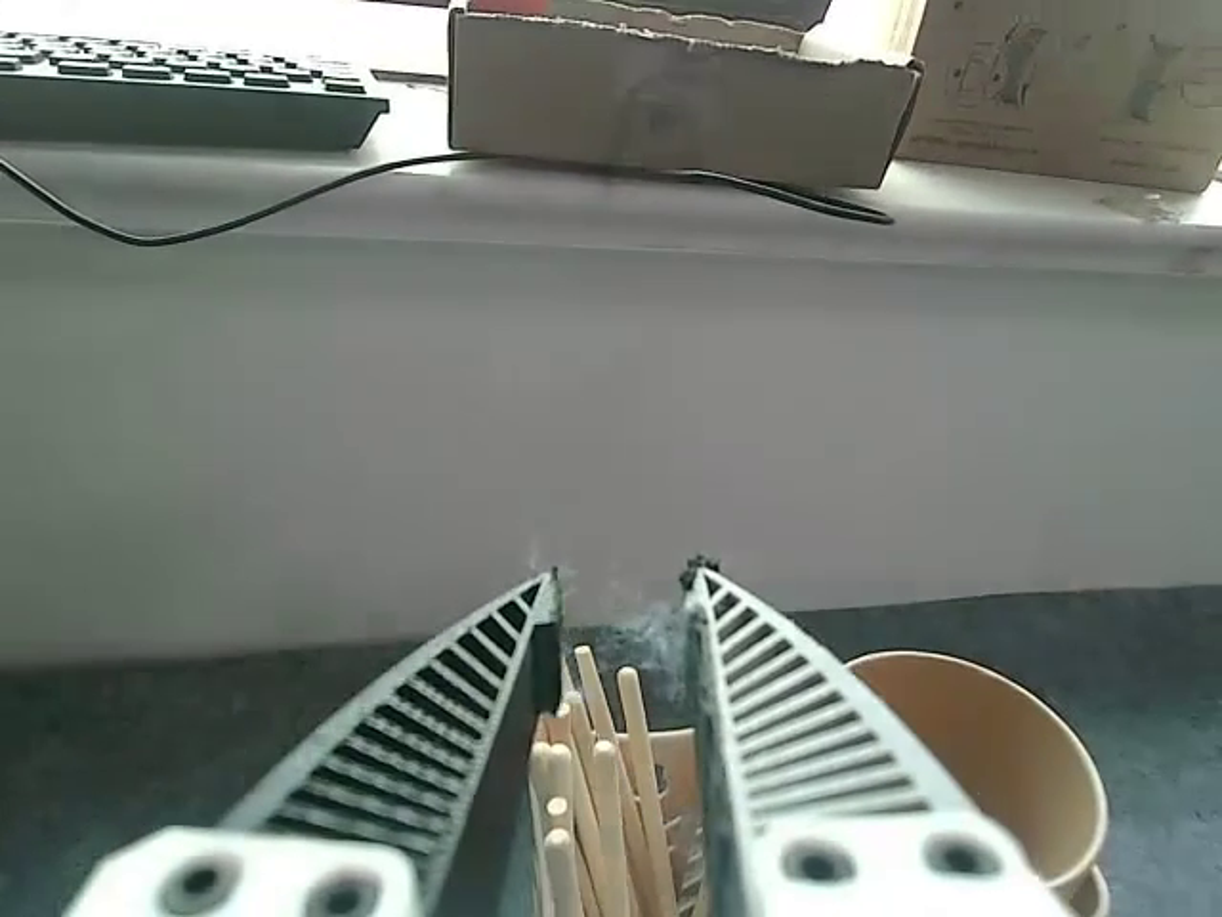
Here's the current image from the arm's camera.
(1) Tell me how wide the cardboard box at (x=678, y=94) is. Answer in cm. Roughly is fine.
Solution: 5 centimeters.
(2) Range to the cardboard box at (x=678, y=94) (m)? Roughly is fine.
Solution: 0.33 meters.
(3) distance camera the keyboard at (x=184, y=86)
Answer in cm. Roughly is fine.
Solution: 31 centimeters.
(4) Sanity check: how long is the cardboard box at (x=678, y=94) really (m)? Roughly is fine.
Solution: 0.18 meters.
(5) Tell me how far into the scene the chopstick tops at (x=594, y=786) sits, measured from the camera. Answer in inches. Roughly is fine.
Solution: 9 inches.
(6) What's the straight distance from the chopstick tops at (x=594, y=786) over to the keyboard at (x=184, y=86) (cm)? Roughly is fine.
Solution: 27 centimeters.
